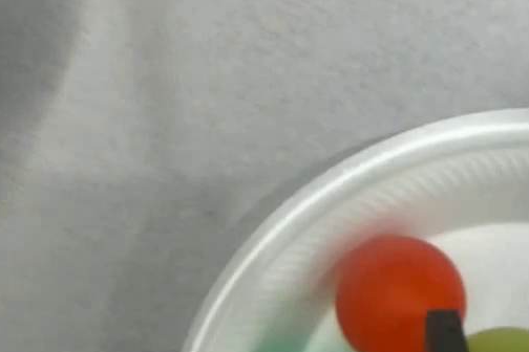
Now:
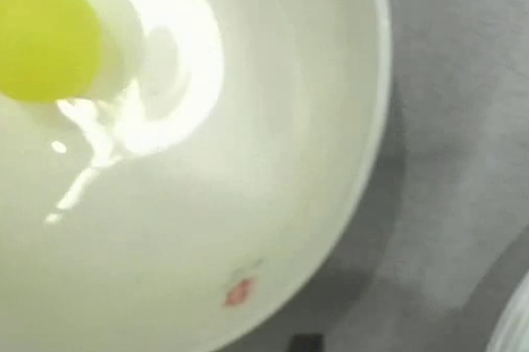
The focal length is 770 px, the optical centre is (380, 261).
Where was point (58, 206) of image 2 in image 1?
out of view
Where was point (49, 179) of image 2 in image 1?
out of view
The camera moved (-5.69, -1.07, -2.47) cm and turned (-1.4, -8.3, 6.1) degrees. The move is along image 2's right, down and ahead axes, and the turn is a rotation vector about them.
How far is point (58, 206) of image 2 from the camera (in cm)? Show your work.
In image 1: out of view, so can't triangulate
Estimated depth ~ 26.0 cm
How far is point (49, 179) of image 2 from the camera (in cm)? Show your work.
In image 1: out of view, so can't triangulate
Estimated depth ~ 26.1 cm
